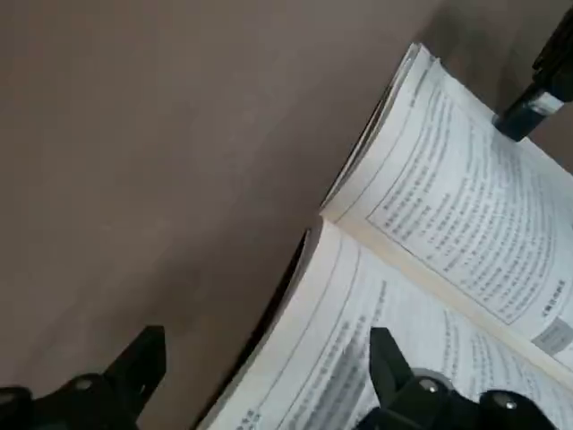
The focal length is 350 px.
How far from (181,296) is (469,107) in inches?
9.43

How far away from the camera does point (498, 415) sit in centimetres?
8.5

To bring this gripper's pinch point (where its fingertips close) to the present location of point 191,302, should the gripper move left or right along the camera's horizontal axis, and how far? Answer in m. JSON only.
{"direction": "left", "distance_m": 0.041}

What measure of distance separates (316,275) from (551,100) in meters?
0.211

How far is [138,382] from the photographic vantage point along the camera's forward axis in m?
0.116

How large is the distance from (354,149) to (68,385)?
0.617ft

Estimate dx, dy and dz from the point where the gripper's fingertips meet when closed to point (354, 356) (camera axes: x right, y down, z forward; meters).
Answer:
(0.038, 0.011, 0.001)

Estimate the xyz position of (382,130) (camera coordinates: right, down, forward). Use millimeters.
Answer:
(54, -51, 198)

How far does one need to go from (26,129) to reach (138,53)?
0.070m

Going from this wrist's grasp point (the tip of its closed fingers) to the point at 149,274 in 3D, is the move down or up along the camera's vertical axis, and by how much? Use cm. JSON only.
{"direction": "up", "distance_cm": 2.4}

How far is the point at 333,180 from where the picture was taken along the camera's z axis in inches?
8.54

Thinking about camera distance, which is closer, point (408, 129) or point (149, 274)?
point (149, 274)

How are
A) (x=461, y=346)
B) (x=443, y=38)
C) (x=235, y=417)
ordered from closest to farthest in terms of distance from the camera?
1. (x=235, y=417)
2. (x=461, y=346)
3. (x=443, y=38)

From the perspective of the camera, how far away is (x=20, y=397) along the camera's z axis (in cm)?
9.2

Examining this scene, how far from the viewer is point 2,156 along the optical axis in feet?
0.526

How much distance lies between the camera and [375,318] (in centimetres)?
16.6

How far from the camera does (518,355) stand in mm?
216

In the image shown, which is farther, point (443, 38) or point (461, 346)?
point (443, 38)

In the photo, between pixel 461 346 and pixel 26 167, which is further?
pixel 461 346

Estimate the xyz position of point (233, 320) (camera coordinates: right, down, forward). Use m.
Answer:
(-0.028, 0.052, 0.180)

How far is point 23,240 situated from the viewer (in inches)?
6.16

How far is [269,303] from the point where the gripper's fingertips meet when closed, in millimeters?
32

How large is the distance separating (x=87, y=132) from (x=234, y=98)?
0.266ft

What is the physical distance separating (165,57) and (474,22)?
26.3cm

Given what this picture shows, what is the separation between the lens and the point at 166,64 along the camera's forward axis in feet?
0.644

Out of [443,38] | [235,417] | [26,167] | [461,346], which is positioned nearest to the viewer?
[235,417]

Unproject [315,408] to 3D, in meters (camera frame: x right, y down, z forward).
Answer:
(0.012, 0.081, 0.148)
